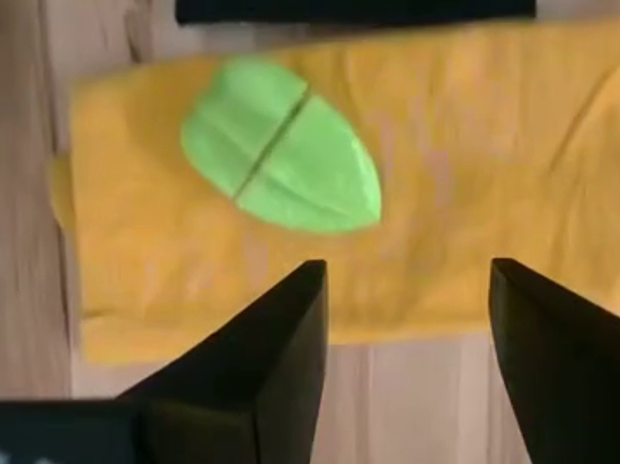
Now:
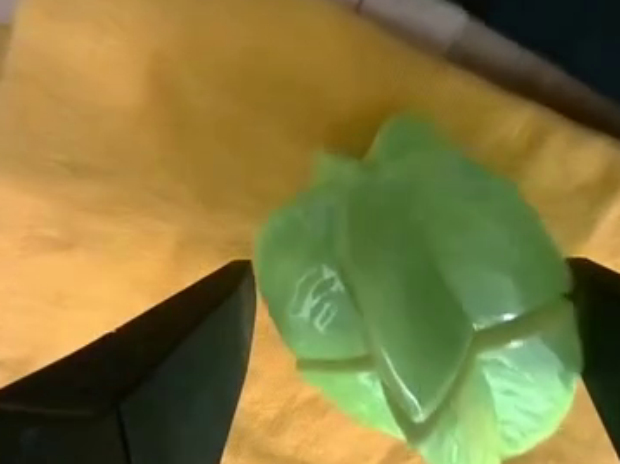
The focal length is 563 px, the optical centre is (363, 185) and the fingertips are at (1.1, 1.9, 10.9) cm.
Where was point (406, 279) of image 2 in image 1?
[240, 118]
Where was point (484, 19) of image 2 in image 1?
[257, 22]
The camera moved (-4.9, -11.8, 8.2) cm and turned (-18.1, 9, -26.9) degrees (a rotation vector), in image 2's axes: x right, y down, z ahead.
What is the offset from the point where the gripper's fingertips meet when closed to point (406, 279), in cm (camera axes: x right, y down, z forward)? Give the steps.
In image 1: (240, 118)
Lens distortion: small
With the camera's turn undone = (240, 118) rotated by (18.1, -9, 26.9) degrees = (224, -159)
Parallax in y = -159 - 279 = -438 px
Pixels from centre = -159 - 185 = -344 px
Depth = (focal length * move down - pixels from centre * move ahead) / parallax = (563 * (-11.8) - (-344) * 8.2) / (-438) = (-6643.4 - (-2820.8)) / (-438) = -3822.6 / (-438) = 8.7 cm
Right of the camera = (x - centre x) * depth / focal length = (406 - 363) * 8.7 / 563 = 0.7 cm
Down from the camera = (y - centre y) * depth / focal length = (279 - 185) * 8.7 / 563 = 1.5 cm
Offset = (right, down, depth) - fingertips = (0.7, 1.5, 8.7) - (1.1, 1.9, 10.9) = (-0.4, -0.4, -2.2) cm
Between the fingers? maybe
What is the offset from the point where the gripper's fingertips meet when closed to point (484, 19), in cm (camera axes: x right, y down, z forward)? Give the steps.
In image 1: (257, 22)
Lens distortion: small
With the camera's turn undone = (257, 22) rotated by (18.1, -9, 26.9) degrees = (290, -265)
Parallax in y = -265 - 19 = -284 px
Pixels from centre = -265 - 185 = -450 px
Depth = (focal length * move down - pixels from centre * move ahead) / parallax = (563 * (-11.8) - (-450) * 8.2) / (-284) = (-6643.4 - (-3690)) / (-284) = -2953.4 / (-284) = 10.4 cm
Right of the camera = (x - centre x) * depth / focal length = (484 - 363) * 10.4 / 563 = 2.2 cm
Down from the camera = (y - centre y) * depth / focal length = (19 - 185) * 10.4 / 563 = -3.1 cm
Offset = (right, down, depth) - fingertips = (2.2, -3.1, 10.4) - (1.1, 1.9, 10.9) = (1.1, -5.0, -0.5) cm
Between the fingers? no
